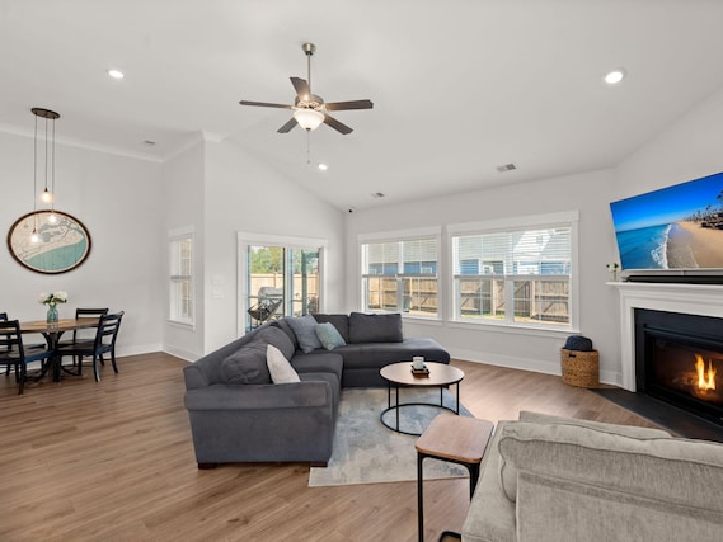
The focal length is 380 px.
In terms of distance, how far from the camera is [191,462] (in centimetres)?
282

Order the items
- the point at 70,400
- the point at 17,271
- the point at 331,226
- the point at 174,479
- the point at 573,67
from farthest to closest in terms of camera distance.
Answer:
the point at 331,226, the point at 17,271, the point at 70,400, the point at 573,67, the point at 174,479

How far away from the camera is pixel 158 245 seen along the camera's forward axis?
22.2 ft

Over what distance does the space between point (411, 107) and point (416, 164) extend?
50.3 inches

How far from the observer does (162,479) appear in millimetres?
2597

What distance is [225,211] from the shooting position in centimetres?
581

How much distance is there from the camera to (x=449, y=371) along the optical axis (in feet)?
11.9

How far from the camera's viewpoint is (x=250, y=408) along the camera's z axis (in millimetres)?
2616

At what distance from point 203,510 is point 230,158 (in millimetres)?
4914

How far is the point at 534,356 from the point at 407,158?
3288 millimetres

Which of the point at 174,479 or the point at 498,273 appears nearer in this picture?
the point at 174,479

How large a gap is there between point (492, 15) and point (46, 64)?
14.0ft

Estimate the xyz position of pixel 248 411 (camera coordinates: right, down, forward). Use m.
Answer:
(-0.78, 0.98, 2.64)

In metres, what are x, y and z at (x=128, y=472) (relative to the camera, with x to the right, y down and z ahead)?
(-1.63, 1.42, 2.69)

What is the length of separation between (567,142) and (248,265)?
15.6ft

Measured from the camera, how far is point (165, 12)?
9.88ft

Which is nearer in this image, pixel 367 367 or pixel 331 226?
pixel 367 367

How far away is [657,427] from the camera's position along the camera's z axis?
10.9 feet

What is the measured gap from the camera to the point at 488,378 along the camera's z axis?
4.85 metres

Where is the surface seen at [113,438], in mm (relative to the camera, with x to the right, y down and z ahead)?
(-2099, 1423, 3243)

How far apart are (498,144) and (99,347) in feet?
19.1

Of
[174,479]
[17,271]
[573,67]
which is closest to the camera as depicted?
[174,479]

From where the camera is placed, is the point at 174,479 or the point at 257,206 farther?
the point at 257,206
